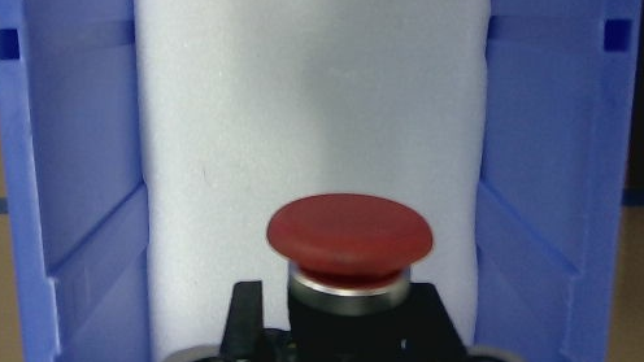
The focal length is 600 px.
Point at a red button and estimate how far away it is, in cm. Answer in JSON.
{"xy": [357, 238], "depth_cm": 13.5}
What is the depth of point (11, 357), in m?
0.359
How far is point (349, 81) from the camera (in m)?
0.298
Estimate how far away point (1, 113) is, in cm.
20.0
